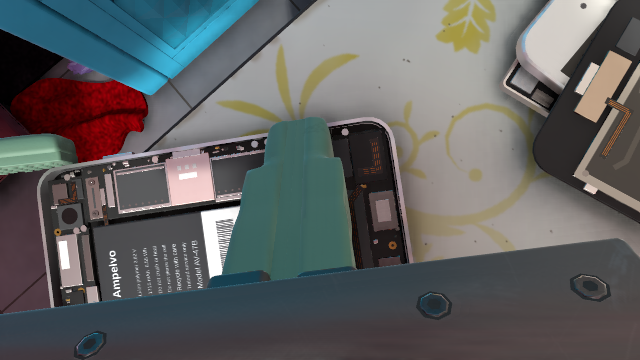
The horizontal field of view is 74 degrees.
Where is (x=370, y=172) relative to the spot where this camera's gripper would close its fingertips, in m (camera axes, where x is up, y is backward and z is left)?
(-0.010, -0.003, -0.025)

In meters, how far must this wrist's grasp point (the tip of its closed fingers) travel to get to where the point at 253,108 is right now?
0.03

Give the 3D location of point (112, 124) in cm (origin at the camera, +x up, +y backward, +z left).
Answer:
(11.6, -88.9, 43.4)

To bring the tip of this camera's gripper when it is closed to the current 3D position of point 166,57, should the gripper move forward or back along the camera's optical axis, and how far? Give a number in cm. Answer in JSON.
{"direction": "forward", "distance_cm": 66.3}

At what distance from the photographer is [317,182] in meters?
0.11

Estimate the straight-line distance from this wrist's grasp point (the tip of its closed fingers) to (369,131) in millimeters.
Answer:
25

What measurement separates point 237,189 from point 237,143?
0.057 ft

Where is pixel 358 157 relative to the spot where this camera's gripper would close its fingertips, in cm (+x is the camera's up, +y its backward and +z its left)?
(-0.5, -0.4, -2.0)

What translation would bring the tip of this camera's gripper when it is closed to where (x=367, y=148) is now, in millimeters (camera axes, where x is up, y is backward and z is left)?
(-1, -3, -24)

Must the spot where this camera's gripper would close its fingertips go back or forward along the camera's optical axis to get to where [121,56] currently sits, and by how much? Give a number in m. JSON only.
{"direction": "forward", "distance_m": 0.566}

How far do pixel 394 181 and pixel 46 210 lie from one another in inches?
5.33

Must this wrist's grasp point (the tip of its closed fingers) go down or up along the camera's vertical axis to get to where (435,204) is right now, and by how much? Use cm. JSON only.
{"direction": "down", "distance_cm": 2.2}

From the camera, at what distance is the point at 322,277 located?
66 millimetres

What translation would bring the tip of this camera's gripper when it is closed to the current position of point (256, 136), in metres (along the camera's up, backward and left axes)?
(0.003, -0.005, 0.017)

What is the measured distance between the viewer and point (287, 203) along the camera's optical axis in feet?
0.35

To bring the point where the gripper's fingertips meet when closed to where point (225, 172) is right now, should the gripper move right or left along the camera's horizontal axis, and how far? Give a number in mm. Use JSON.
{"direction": "left", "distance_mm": 29}

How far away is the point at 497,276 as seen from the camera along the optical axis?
0.200 ft

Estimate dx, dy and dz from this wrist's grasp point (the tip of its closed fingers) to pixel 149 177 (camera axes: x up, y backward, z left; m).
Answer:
(-0.012, -0.010, 0.059)

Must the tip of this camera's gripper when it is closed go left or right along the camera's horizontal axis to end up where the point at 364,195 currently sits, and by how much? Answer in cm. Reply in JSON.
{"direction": "right", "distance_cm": 2.3}

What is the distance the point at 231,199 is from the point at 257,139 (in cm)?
2.5
